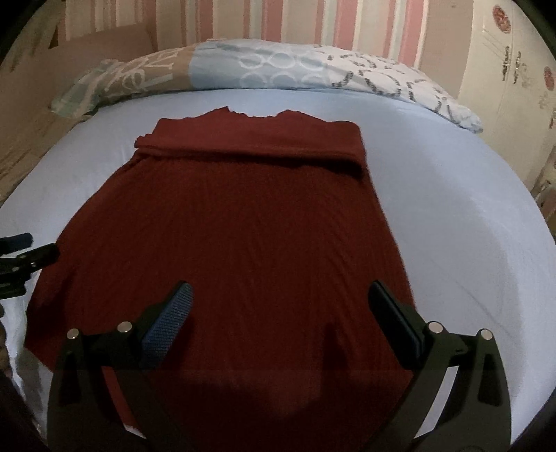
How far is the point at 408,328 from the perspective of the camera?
67mm

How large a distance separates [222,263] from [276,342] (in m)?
0.08

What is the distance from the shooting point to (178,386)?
103mm

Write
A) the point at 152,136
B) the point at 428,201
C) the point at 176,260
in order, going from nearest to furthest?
the point at 176,260
the point at 428,201
the point at 152,136

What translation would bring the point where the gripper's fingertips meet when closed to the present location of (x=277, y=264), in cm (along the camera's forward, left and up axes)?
(5.2, 0.2, 0.1)

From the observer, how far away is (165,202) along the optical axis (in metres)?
0.23

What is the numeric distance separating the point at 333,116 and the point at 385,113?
20.1 centimetres

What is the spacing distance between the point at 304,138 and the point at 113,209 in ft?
0.99

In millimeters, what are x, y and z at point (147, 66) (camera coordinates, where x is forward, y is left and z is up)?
(571, 527, 630)

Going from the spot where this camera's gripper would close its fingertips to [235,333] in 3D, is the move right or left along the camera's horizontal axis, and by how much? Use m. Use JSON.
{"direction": "left", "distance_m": 0.032}

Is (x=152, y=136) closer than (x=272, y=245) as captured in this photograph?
No

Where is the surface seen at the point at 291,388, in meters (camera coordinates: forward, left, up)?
(0.110, -0.008, -0.108)

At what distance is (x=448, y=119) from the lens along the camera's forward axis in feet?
1.93

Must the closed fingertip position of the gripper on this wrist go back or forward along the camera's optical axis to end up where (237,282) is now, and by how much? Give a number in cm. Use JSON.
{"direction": "forward", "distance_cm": 3.8}

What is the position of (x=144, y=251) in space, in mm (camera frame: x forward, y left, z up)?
(181, 132, -28)

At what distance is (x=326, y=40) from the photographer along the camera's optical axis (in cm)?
109.6

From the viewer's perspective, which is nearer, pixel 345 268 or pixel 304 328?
pixel 304 328

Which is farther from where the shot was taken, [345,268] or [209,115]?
[209,115]

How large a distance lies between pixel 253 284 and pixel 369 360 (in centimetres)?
10.9

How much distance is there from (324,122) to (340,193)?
0.740 ft

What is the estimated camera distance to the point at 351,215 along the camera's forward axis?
8.91 inches

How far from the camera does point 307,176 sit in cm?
26.4

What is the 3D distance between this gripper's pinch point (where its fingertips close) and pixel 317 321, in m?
0.05

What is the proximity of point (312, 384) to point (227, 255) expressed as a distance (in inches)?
5.02

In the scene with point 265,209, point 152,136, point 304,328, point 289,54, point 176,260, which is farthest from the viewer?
point 289,54

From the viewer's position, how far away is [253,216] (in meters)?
0.22

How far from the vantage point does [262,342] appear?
0.14 meters
